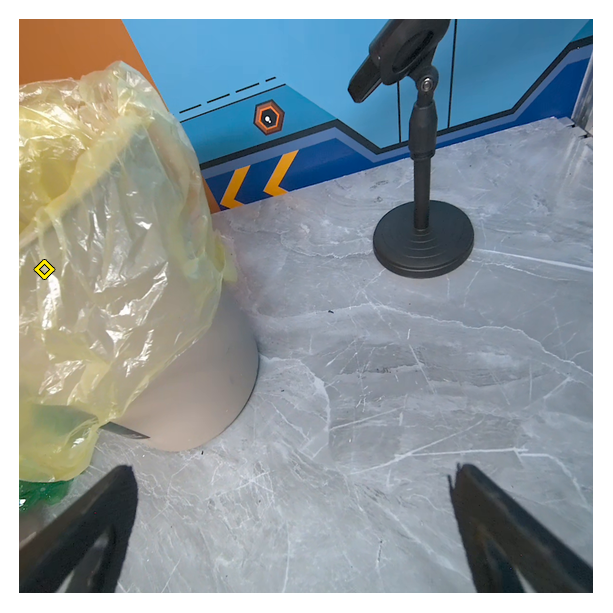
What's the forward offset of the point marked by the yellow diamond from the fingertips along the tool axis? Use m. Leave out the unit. 0.067
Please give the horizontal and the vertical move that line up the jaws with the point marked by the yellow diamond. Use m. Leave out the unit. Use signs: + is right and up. (-0.104, +0.036)
